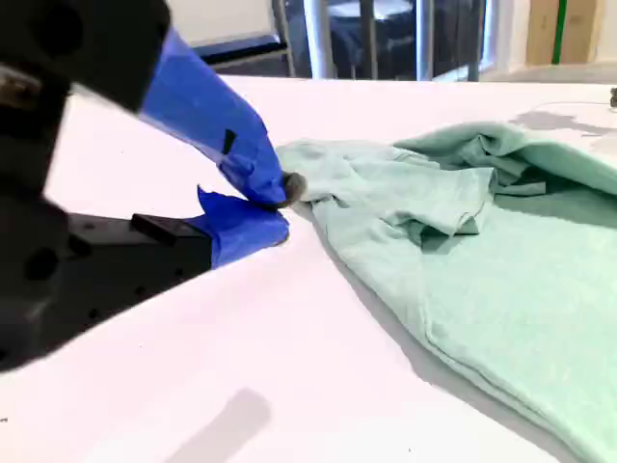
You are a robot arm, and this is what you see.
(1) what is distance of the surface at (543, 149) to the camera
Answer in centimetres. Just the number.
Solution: 17.9
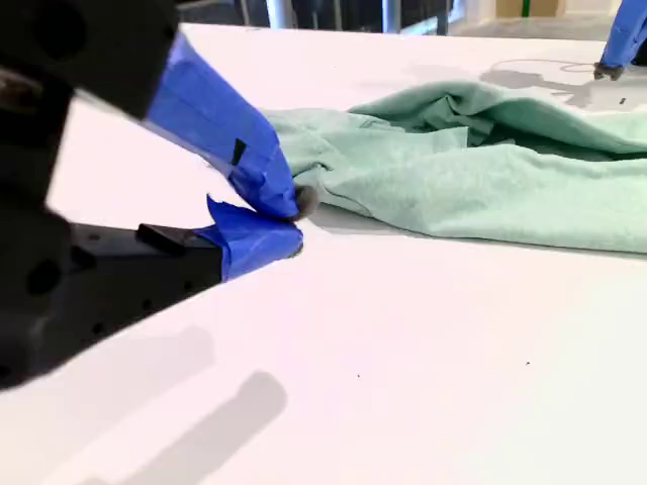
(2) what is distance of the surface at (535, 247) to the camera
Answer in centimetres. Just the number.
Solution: 14.0
